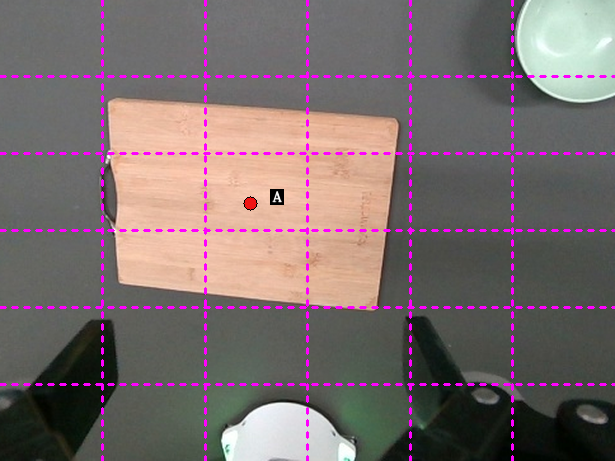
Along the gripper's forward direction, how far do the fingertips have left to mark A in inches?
~16.4 in
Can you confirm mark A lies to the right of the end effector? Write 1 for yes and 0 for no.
0
